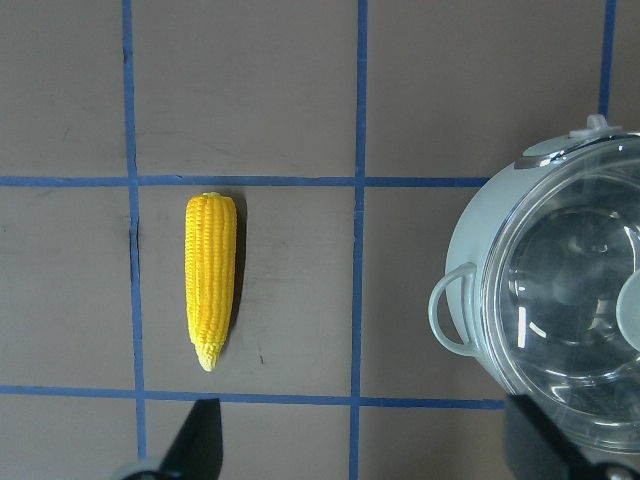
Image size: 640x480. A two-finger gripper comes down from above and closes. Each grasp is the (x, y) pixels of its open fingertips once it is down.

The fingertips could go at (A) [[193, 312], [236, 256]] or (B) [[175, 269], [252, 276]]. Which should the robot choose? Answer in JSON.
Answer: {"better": "B", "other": "too_narrow"}

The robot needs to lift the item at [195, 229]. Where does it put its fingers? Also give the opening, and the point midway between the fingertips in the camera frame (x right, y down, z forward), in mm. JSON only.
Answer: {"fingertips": [[183, 279], [246, 283]], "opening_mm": 66, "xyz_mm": [-114, 44, 479]}

